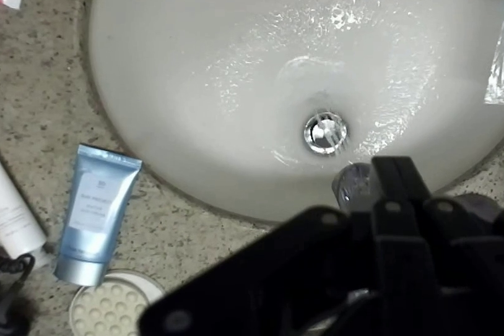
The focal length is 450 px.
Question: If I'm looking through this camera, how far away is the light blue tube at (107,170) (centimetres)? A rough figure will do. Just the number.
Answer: 39

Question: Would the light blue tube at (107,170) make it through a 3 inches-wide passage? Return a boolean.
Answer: true

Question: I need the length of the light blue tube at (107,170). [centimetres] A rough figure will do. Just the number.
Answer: 12

